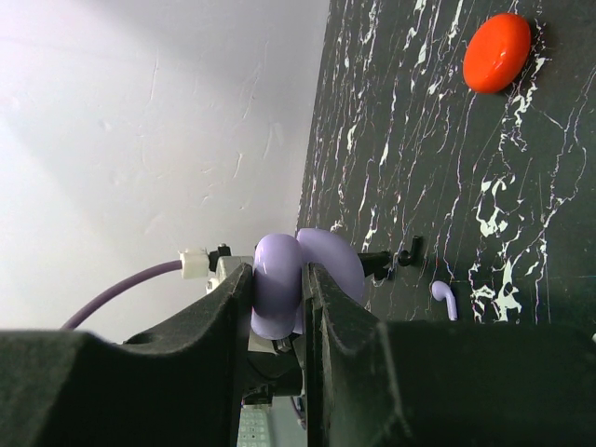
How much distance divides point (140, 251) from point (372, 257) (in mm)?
628

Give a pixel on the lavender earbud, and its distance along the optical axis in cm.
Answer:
(446,296), 28.2 cm

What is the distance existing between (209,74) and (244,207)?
282 millimetres

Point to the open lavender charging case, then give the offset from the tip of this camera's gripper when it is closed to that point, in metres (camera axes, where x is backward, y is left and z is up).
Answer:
(284, 280), offset (0.009, -0.003, -0.004)

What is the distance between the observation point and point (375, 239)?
0.424 meters

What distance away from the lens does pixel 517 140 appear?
23.4 cm

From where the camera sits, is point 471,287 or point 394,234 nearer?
point 471,287

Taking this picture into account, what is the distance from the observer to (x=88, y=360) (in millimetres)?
33

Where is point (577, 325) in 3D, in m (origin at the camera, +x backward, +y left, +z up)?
(-0.185, -0.143, -0.050)

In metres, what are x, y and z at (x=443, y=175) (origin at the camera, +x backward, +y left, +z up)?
(-0.307, -0.122, 0.043)

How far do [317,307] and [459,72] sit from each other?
0.281 m

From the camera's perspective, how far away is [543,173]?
21.3 cm

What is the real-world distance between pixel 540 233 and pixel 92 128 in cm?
77.1

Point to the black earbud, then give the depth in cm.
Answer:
(406,256), 34.0 cm

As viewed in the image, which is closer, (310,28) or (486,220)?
(486,220)

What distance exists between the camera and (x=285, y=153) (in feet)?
2.636

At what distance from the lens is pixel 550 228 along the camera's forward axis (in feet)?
0.673

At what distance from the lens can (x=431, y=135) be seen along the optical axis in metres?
0.331

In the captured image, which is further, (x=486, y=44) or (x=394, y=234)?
(x=394, y=234)

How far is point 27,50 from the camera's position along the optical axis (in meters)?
0.657
